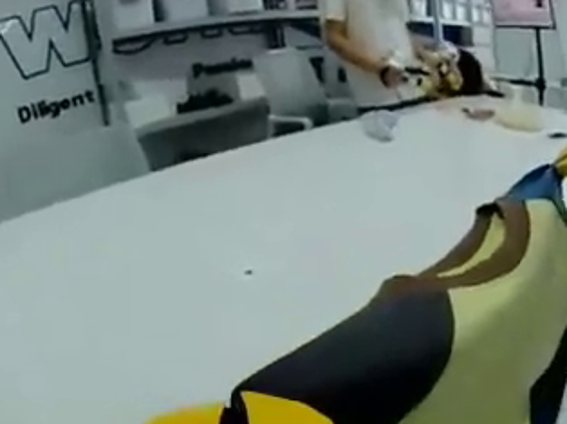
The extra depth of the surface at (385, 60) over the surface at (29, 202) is 0.49 m.
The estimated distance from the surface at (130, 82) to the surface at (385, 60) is 1.52 m.
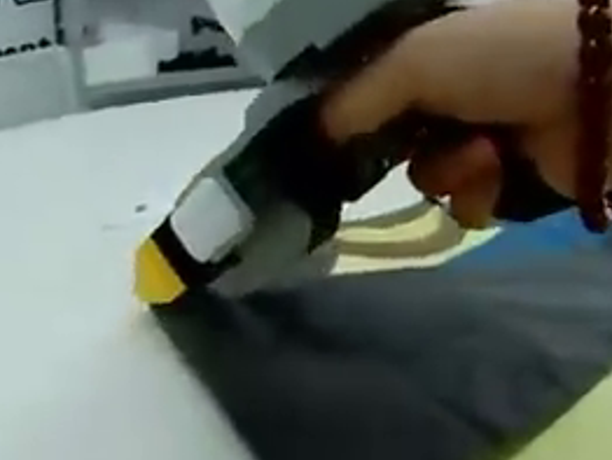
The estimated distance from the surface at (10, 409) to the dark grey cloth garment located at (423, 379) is 0.16 m.
